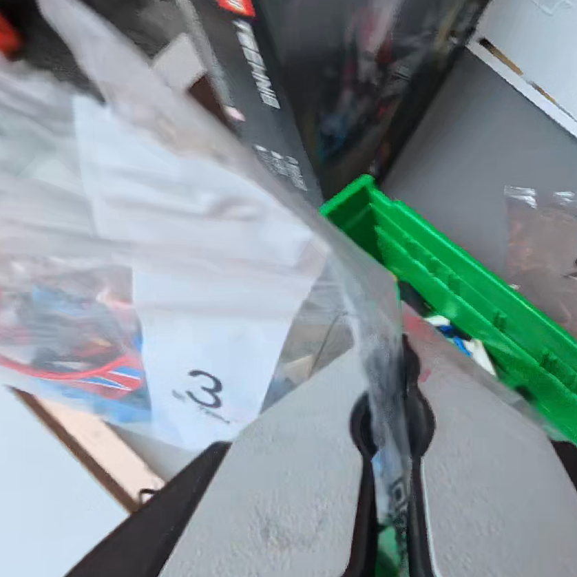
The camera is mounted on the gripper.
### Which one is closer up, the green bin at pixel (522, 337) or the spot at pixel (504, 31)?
green bin at pixel (522, 337)

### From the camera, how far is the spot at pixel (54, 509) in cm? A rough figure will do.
40

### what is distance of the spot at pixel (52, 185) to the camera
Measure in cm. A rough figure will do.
14

